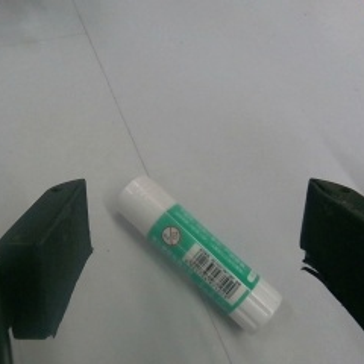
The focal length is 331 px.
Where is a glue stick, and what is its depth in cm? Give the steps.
Location: (197, 252)
Edge pixels: (124, 188), (269, 319)
Size in the image = sqrt((269 - 124)^2 + (319 - 188)^2) = 195 px
Actual size ≈ 9.5 cm
Distance from the camera = focal length * actual size / size in the image = 331 * 9.5 / 195 = 16.1 cm
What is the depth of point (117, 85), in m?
0.242
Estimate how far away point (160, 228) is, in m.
0.167
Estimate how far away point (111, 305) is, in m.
0.167
